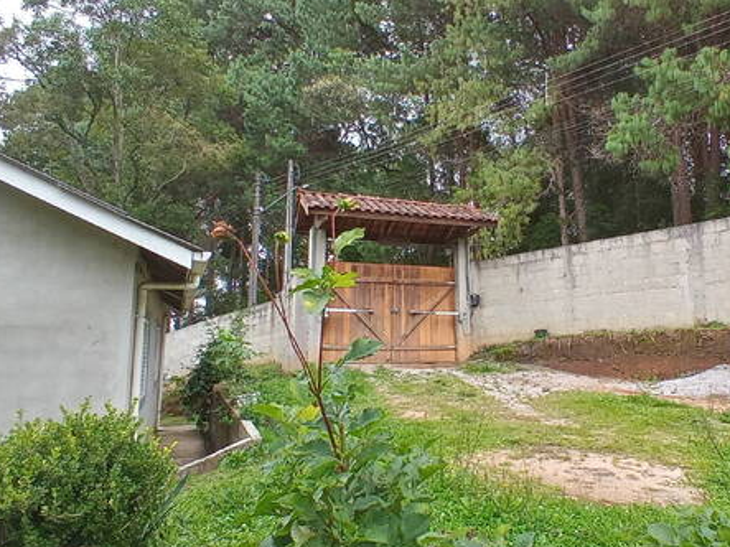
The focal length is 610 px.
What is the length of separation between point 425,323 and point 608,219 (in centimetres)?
787

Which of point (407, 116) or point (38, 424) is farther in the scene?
point (407, 116)

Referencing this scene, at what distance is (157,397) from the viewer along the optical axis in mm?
10202

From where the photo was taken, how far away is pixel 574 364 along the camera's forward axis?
11.4 meters

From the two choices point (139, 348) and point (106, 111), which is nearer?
point (139, 348)

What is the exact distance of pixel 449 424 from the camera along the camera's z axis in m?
6.11

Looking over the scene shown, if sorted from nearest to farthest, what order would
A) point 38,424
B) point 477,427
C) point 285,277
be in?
point 285,277 < point 38,424 < point 477,427

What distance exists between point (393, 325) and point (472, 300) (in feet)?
6.30

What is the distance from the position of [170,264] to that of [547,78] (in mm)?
12543

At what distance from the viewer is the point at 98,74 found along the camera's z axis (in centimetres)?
1828

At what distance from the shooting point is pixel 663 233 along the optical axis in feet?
35.3

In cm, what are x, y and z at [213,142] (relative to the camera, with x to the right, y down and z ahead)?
(-504, -442, 2119)

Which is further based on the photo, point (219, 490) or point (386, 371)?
point (386, 371)

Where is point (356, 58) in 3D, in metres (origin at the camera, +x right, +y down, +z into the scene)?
(-0.22, -6.95, 19.81)

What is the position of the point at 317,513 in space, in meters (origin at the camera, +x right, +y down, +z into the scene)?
(-0.11, 0.56, 1.43)

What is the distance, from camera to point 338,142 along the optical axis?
2244 centimetres

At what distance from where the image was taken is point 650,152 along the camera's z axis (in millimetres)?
12274

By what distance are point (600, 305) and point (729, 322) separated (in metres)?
2.37

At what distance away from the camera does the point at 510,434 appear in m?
5.61

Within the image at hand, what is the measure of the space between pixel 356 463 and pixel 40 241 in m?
5.00

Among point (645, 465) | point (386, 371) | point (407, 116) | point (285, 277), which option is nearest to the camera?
point (285, 277)

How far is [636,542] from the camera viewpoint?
2.90m

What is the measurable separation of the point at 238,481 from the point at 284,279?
370cm
